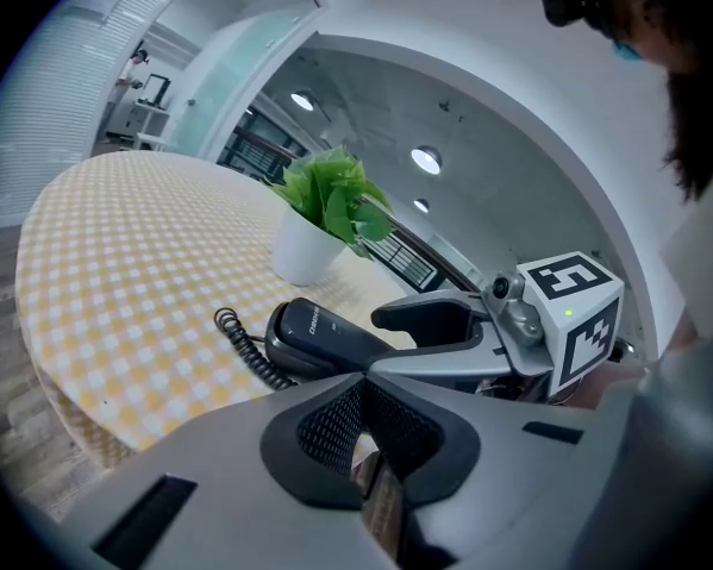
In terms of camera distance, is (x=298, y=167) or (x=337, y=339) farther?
(x=298, y=167)

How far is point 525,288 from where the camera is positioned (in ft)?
0.36

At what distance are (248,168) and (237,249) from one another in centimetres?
593.3

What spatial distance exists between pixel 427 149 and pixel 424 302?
2.70 metres

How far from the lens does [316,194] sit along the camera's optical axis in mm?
192

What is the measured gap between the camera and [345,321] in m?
0.16

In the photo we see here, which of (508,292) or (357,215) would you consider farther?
(357,215)

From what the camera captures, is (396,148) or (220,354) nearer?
(220,354)

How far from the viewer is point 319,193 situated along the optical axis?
0.19 m

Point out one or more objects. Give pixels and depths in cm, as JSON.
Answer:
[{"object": "handset", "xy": [310, 333], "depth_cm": 12.4}, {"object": "white pot", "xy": [302, 248], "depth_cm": 22.5}]

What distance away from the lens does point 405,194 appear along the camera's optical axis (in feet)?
16.65

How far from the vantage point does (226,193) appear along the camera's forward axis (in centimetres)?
38.2

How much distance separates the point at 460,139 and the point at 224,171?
3.95m

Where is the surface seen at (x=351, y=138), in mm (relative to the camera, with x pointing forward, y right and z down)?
(3853, -144, -3771)

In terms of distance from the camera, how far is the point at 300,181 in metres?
0.18

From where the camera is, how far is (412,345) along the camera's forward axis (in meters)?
0.34

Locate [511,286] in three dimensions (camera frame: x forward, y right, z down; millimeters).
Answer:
(116, 123, 1)

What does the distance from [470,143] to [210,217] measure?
4.09 metres
